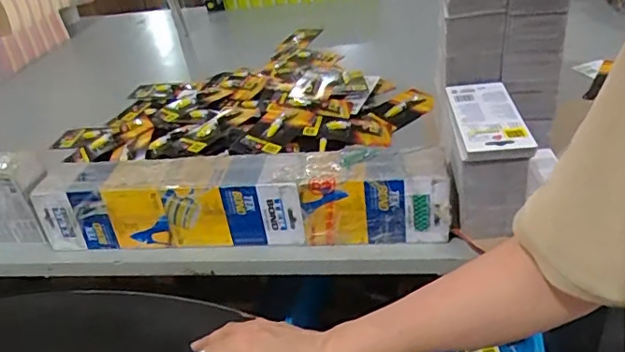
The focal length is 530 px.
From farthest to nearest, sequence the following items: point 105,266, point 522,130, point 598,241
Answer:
point 105,266 → point 522,130 → point 598,241

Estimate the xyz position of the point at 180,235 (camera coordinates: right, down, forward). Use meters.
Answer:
(-0.168, 0.075, 0.677)

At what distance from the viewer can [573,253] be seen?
1.101ft

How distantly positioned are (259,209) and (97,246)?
0.236 meters

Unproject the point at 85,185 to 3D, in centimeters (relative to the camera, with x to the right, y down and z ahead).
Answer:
(-28.4, 1.2, 66.9)

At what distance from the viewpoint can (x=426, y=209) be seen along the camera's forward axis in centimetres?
61.3

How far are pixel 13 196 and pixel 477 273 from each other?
1.886 ft

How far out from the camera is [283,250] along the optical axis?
0.654 meters

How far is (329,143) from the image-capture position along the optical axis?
0.851 meters

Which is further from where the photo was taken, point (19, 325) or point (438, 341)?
point (19, 325)

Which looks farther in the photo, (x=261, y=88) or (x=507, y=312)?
(x=261, y=88)

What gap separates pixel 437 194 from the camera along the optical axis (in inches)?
23.71

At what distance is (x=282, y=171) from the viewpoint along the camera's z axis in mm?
635

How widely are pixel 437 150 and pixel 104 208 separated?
416mm

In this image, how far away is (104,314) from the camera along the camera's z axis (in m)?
0.615

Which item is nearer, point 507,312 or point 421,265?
point 507,312

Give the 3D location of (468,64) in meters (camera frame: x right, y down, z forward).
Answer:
(0.201, -0.144, 0.690)

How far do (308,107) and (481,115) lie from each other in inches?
15.23

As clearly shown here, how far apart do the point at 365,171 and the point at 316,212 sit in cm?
7.5

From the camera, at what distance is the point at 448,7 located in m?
0.664

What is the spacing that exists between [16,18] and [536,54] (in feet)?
4.437

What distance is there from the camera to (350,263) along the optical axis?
0.626m

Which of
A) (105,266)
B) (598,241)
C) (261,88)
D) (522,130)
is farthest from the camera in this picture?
(261,88)
